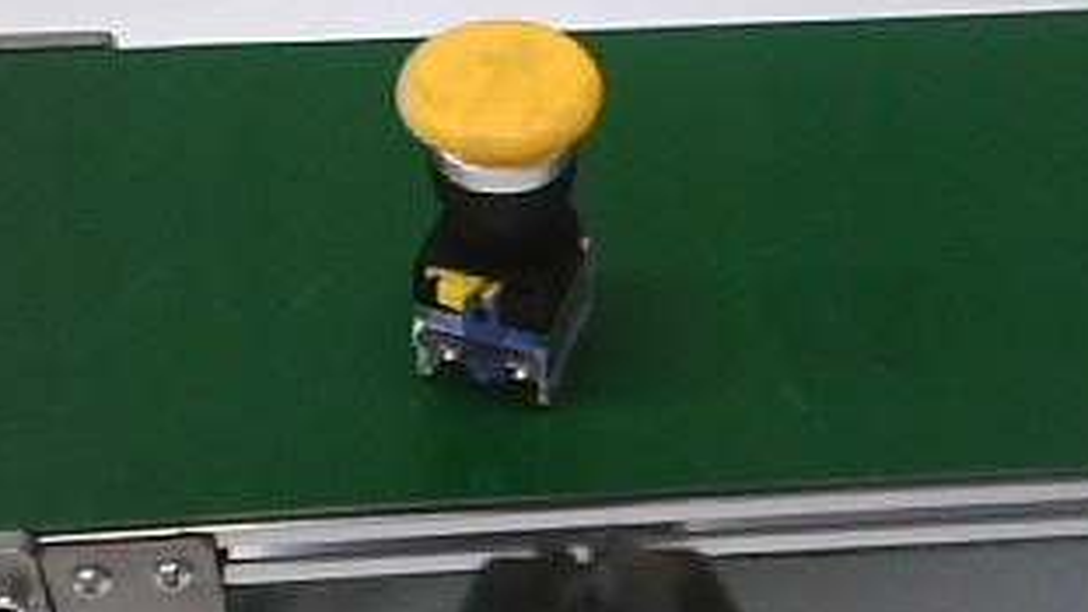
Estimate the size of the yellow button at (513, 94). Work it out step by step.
Real span ~ 3.8 cm
Opposite edges: (397, 94), (599, 94)
Apparent span = 599 - 397 = 202 px
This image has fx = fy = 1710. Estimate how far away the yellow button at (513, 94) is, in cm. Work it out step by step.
Depth = focal length * real span / apparent span = 1710 * 3.8 / 202 = 32.2 cm
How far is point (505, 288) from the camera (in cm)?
33.9
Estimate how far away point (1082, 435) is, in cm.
35.5
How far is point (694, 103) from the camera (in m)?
0.428
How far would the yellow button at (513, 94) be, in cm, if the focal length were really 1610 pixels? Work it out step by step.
Depth = focal length * real span / apparent span = 1610 * 3.8 / 202 = 30.3 cm
